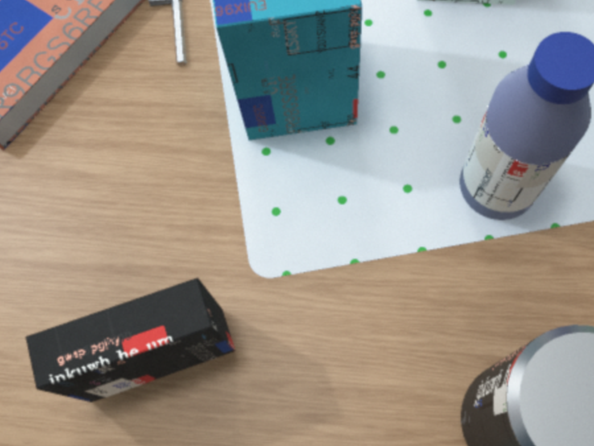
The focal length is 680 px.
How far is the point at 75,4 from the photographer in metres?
0.466

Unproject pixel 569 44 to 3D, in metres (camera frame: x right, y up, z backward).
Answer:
(0.122, 0.080, -0.299)

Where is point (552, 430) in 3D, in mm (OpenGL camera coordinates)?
(102, -83, -263)

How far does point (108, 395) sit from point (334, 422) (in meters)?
0.132

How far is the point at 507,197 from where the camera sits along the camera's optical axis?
0.385 meters

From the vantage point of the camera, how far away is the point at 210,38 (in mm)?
479

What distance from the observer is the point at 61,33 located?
459mm

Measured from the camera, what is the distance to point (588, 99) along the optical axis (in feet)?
1.043

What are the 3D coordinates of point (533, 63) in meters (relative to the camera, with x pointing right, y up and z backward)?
(0.106, 0.071, -0.298)

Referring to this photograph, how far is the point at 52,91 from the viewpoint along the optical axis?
1.538 ft

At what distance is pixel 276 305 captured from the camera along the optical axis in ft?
1.353

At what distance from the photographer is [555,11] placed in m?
0.470

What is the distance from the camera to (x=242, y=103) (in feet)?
1.325
